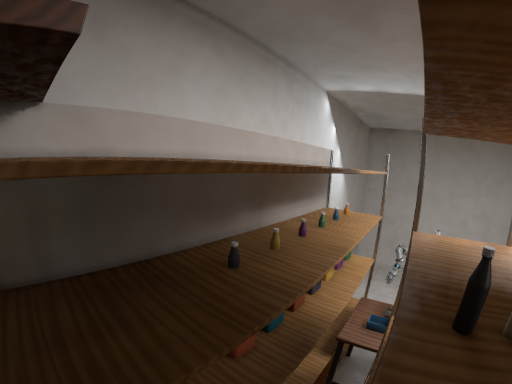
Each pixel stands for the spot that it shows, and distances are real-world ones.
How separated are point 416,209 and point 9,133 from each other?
1.932 meters

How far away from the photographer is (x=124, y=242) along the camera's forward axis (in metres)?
1.000

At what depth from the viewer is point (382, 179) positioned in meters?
4.971

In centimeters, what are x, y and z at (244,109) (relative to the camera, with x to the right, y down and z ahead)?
(-8.2, -58.7, 172.8)

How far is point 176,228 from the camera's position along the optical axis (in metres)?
1.233

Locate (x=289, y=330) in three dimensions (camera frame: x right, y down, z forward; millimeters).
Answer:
(203, 839, 1362)

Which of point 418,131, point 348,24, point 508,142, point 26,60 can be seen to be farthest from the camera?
point 418,131

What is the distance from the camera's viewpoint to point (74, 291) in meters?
0.702

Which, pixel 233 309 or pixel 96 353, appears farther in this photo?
pixel 233 309

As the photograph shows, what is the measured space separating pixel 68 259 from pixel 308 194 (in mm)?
2099

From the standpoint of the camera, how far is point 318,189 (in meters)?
2.639

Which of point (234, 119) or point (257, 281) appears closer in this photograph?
point (257, 281)

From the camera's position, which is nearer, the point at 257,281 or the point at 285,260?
the point at 257,281

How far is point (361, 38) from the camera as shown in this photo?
144.5 cm

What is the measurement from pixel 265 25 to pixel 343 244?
60.93 inches

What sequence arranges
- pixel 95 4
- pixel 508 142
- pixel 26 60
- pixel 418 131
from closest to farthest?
pixel 26 60, pixel 95 4, pixel 508 142, pixel 418 131

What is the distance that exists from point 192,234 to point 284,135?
1.289 meters

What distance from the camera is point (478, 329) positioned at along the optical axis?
1.173 feet

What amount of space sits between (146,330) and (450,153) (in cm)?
558.5

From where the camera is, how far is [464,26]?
0.754ft

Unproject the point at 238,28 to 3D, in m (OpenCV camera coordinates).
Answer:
(-0.123, -1.147, 1.512)

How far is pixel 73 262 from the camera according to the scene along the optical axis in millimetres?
805

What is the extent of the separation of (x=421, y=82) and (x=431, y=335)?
2474 mm
